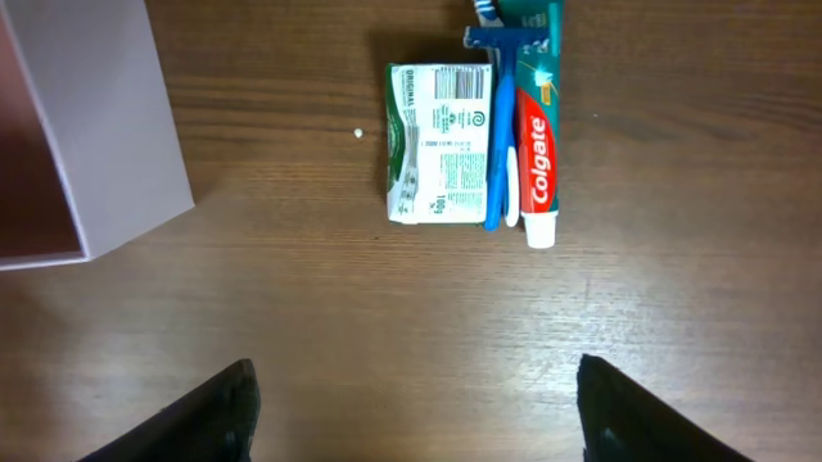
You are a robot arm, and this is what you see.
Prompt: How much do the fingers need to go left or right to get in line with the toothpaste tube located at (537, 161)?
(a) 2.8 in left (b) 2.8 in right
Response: (b)

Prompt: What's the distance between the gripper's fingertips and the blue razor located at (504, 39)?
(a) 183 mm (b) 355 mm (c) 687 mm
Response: (a)

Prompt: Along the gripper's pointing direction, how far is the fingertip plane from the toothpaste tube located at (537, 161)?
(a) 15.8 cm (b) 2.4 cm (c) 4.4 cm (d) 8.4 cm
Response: (a)

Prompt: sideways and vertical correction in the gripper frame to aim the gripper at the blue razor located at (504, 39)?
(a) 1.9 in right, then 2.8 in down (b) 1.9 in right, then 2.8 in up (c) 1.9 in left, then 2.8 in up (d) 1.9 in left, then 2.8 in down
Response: (b)

